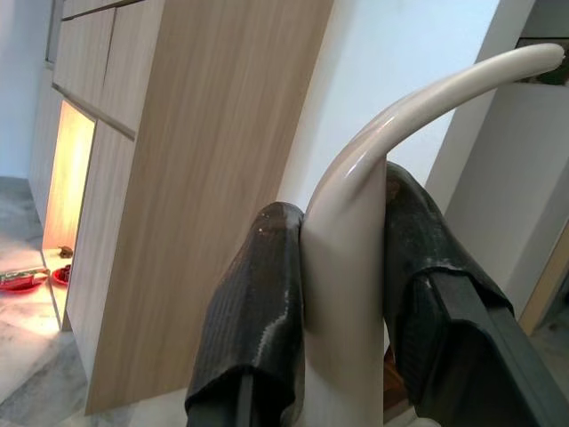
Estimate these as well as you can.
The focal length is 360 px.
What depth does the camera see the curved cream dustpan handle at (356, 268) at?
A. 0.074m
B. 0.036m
A.
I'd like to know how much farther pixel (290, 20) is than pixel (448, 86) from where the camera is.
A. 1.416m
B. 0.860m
B.
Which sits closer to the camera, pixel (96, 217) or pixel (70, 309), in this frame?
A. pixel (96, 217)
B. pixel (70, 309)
A.
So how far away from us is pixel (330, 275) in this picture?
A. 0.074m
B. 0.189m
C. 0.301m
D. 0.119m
A.
